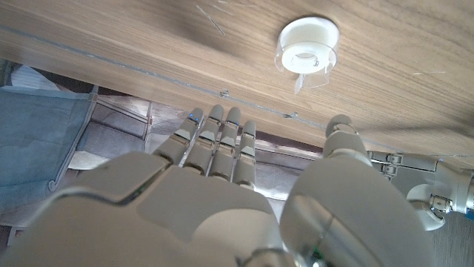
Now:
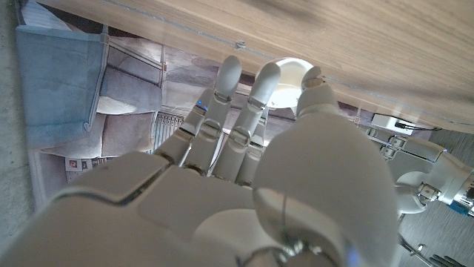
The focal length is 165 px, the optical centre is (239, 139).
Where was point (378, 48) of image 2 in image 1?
[337, 85]
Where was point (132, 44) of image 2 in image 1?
[121, 101]
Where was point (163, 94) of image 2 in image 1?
[146, 146]
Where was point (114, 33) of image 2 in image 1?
[103, 92]
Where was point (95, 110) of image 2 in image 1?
[67, 165]
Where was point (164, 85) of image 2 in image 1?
[148, 138]
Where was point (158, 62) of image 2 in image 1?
[144, 116]
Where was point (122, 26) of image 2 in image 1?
[113, 85]
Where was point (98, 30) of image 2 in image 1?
[87, 90]
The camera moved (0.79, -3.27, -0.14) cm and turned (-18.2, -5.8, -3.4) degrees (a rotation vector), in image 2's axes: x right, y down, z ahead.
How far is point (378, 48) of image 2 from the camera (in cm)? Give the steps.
In image 1: (337, 85)
Lens distortion: small, but non-square pixels can throw off triangulation
Depth by eye ≈ 18.7 cm
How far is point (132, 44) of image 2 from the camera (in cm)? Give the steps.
In image 1: (121, 101)
Lens distortion: small, but non-square pixels can throw off triangulation
Depth by eye ≈ 52.0 cm
